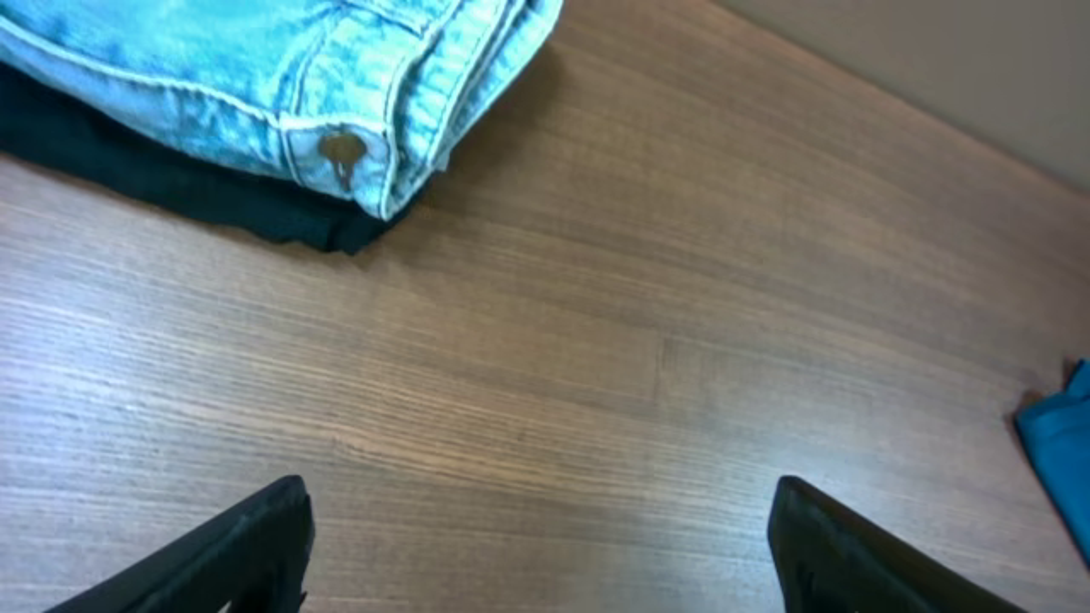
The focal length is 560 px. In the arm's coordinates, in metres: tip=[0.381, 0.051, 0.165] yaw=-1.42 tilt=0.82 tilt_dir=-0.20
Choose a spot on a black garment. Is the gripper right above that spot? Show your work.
Black garment: at (58, 133)
Spot straight below the gripper: (408, 488)
Gap right in the image ≈ -0.153 m
Gap up in the image ≈ 0.134 m
Image right, in the arm's axes = (cos(yaw), sin(yaw)) = (cos(-1.42), sin(-1.42)) = (0.150, -0.989)
Image up, in the arm's axes = (-sin(yaw), cos(yaw)) = (0.989, 0.150)
Move = gap right * image right + gap up * image up = -0.153 * (0.150, -0.989) + 0.134 * (0.989, 0.150) = (0.110, 0.171) m
New position = tip + move = (0.381, 0.051) + (0.110, 0.171) = (0.491, 0.222) m
Length of the move = sqrt(0.110^2 + 0.171^2) = 0.203 m
Lined up (within 0.02 m)? 0.203 >= 0.02, so no
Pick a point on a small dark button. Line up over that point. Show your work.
Small dark button: at (343, 147)
Spot straight below the gripper: (408, 488)
Gap right in the image ≈ -0.044 m
Gap up in the image ≈ 0.123 m
Image right, in the arm's axes = (cos(yaw), sin(yaw)) = (cos(-1.42), sin(-1.42)) = (0.150, -0.989)
Image up, in the arm's axes = (-sin(yaw), cos(yaw)) = (0.989, 0.150)
Move = gap right * image right + gap up * image up = -0.044 * (0.150, -0.989) + 0.123 * (0.989, 0.150) = (0.115, 0.062) m
New position = tip + move = (0.381, 0.051) + (0.115, 0.062) = (0.496, 0.113) m
Length of the move = sqrt(0.115^2 + 0.062^2) = 0.131 m
Lined up before the move (within 0.02 m)? 0.131 >= 0.02, so no
